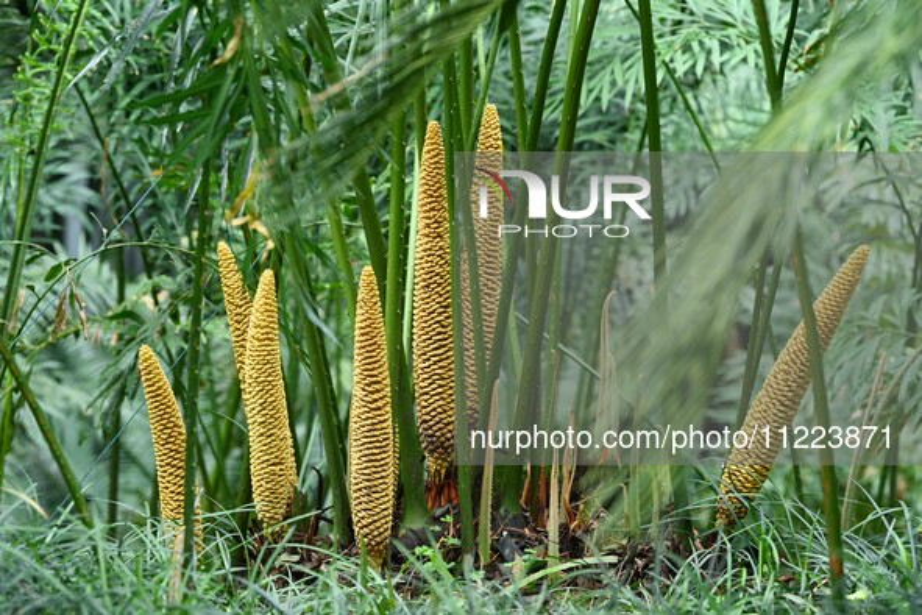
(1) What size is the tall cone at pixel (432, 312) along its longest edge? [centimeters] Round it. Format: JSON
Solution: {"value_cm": 37}
